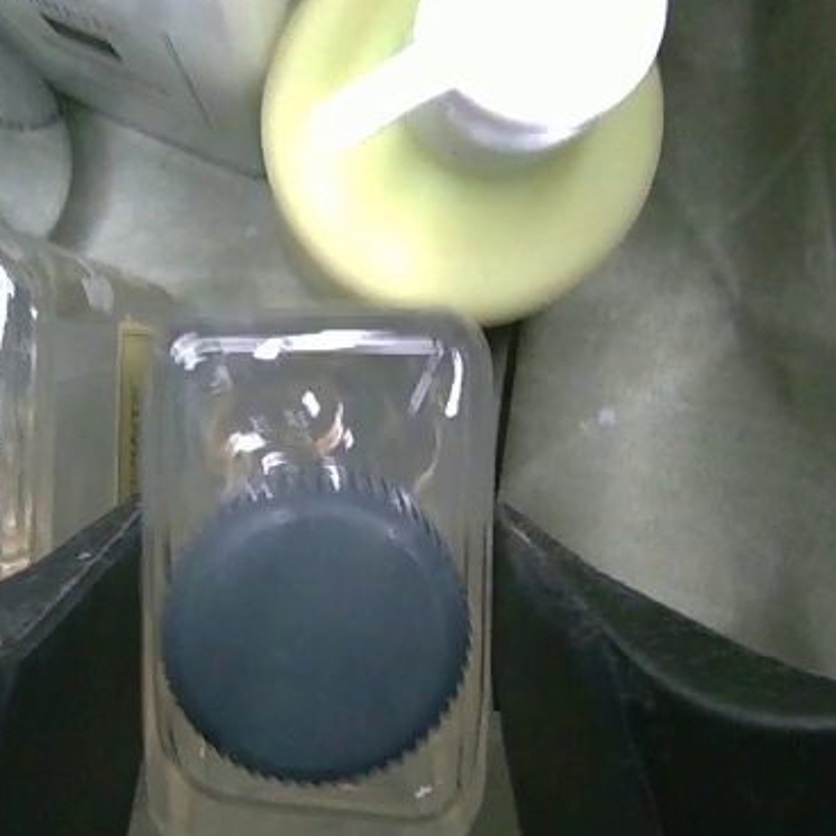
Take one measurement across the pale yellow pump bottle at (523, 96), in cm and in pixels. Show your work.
Actual size ≈ 7.1 cm
Edges: (269, 86), (662, 102)
Apparent size = sqrt((662 - 269)^2 + (102 - 86)^2) = 393 px
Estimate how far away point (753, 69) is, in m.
0.19
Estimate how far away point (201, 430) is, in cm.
11.5
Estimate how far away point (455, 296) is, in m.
0.16
